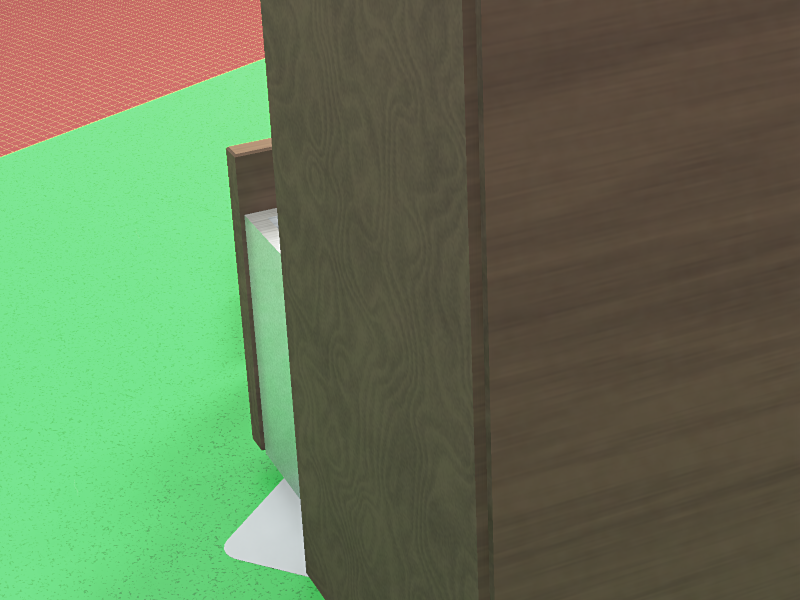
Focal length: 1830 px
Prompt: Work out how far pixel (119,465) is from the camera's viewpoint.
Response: 87.5 centimetres

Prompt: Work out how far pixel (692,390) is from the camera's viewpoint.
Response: 59.9 centimetres

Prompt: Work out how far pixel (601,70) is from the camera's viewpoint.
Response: 53.3 centimetres

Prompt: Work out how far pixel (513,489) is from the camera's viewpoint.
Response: 58.5 centimetres

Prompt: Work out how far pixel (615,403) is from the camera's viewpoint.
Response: 58.8 centimetres

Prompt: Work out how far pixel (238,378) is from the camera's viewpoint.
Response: 94.5 centimetres

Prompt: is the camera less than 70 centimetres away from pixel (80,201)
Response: No

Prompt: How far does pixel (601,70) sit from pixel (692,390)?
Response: 12.3 centimetres

